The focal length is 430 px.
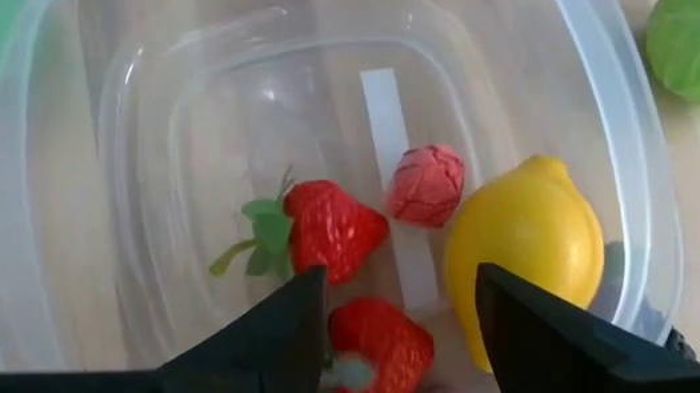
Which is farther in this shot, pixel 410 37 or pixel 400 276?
pixel 410 37

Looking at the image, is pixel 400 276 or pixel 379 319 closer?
pixel 379 319

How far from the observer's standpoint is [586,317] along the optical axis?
0.237 ft

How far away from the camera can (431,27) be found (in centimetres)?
17.0

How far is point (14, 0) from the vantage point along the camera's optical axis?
0.143 m

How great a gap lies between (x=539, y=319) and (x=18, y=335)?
0.515 feet

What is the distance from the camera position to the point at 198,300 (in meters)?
0.149

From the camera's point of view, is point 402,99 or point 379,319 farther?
point 402,99

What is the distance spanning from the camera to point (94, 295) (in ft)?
0.487

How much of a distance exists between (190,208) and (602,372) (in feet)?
0.442

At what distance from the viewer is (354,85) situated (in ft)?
0.539

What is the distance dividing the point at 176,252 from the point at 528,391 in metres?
0.120

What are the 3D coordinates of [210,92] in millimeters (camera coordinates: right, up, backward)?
(-51, 38, -163)

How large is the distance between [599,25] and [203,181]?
6.52 inches

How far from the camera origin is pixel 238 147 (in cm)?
15.9

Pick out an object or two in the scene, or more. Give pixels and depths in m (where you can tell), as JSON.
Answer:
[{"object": "clear tub", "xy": [599, 127]}, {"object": "lemon", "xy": [526, 252], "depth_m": 0.107}]

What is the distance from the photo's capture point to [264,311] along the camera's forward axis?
0.257ft

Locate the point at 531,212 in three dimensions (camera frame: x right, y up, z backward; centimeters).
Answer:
(4.6, -0.4, -10.9)
